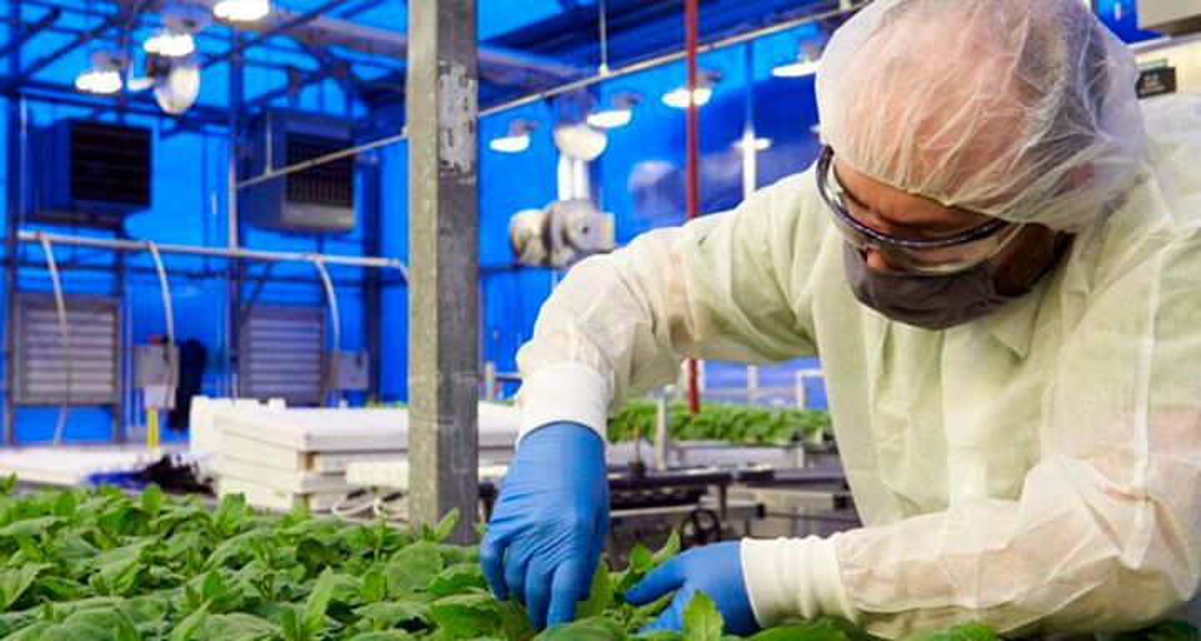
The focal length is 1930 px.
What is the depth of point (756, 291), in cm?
203.2
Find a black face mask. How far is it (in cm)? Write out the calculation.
Pixel: (924, 292)
Edges: (848, 282), (1015, 297)
Size in the image = √((1015 − 848)² + (297 − 282)²) = 168 px
Actual size ≈ 15.0 cm
Depth = focal length × actual size ÷ size in the image = 1930 × 15.0 ÷ 168 = 172.3 cm
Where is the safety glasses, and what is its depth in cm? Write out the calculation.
Pixel: (911, 247)
Edges: (818, 191), (991, 257)
Size in the image = √((991 − 818)² + (257 − 191)²) = 185 px
Actual size ≈ 16.4 cm
Depth = focal length × actual size ÷ size in the image = 1930 × 16.4 ÷ 185 = 171.1 cm
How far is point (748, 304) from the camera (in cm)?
204.4
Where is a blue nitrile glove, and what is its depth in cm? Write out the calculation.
Pixel: (549, 523)
Edges: (531, 621), (569, 423)
Size in the image = √((569 − 531)² + (621 − 423)²) = 202 px
Actual size ≈ 18.0 cm
Depth = focal length × actual size ÷ size in the image = 1930 × 18.0 ÷ 202 = 172.0 cm
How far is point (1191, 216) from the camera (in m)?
1.637
